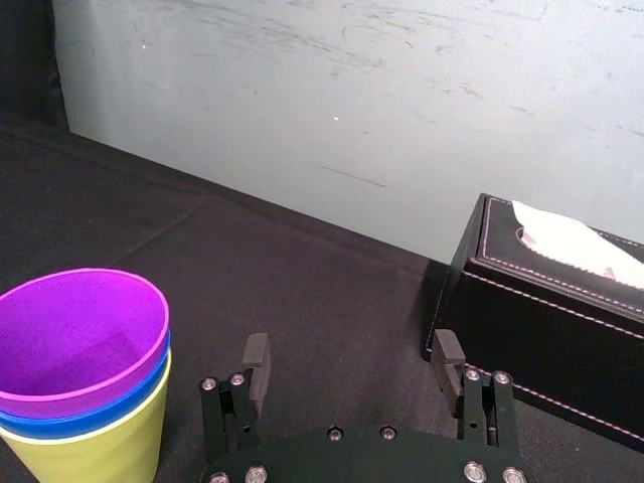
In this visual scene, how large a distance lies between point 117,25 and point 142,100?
5.32 inches

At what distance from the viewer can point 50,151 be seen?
0.474 metres

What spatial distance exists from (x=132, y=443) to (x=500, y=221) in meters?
0.279

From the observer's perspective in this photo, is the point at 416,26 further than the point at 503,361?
Yes

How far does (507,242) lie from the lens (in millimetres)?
281

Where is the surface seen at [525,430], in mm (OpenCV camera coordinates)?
(136, 124, 268)

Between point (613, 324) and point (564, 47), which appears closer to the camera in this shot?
point (613, 324)

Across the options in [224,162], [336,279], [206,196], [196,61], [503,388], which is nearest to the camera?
[503,388]

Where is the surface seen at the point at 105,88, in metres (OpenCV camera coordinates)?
(-0.464, -0.336, 0.825)

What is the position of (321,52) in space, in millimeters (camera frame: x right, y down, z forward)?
(-7, -309, 623)

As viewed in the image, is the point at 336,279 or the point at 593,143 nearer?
the point at 336,279

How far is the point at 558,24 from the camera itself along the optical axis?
0.498m

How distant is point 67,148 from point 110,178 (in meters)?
0.098

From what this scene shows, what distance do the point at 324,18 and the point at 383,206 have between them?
0.313 meters

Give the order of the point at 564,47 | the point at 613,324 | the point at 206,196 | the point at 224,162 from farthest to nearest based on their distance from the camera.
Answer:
the point at 224,162, the point at 564,47, the point at 206,196, the point at 613,324

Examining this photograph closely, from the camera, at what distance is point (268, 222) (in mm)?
428

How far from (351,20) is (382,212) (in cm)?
30.8

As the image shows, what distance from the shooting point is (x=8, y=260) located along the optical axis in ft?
1.018

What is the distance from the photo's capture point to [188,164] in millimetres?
831

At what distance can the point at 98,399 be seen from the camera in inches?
4.96

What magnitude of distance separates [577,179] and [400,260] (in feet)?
1.132

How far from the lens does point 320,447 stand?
119mm

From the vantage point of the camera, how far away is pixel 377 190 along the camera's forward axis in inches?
27.26
